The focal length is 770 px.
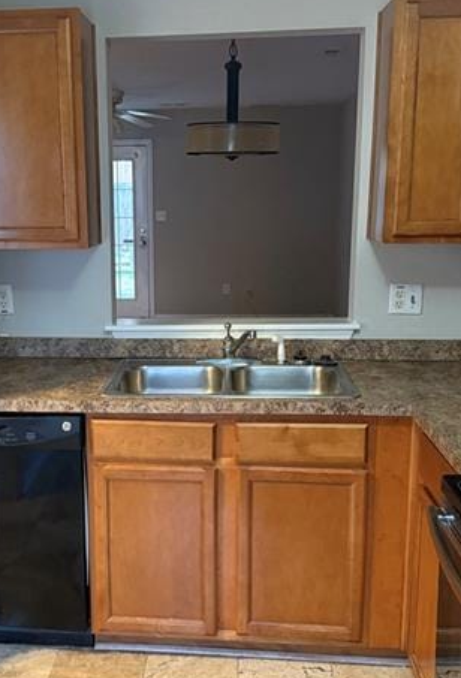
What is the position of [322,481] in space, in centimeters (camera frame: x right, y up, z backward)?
(29, -44, -240)

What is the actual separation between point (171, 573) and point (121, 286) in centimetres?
635

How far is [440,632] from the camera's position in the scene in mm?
1812

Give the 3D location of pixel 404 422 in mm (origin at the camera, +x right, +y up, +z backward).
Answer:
(528, -256, -2363)

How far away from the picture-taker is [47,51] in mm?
2489

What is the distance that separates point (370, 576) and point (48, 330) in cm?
149

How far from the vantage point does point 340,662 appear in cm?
254

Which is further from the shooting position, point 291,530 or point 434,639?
point 291,530

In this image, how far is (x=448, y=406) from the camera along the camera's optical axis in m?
2.31

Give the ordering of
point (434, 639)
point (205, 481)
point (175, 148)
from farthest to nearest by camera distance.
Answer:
point (175, 148) > point (205, 481) > point (434, 639)

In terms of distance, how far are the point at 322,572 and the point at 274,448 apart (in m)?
0.44

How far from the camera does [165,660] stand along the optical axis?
2.53 m

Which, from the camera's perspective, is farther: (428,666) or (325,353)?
(325,353)

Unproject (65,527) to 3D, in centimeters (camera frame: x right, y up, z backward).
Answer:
(-54, -61, -246)

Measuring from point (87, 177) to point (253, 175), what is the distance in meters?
5.89

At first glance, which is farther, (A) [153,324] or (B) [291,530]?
(A) [153,324]

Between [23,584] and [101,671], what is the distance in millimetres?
379

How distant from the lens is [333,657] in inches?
100

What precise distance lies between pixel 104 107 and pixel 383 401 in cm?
149

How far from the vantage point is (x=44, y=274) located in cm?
294

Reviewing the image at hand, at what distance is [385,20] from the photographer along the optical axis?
8.54ft

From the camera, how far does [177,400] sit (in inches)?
93.9

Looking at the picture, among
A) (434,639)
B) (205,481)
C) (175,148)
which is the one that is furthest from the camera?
(175,148)
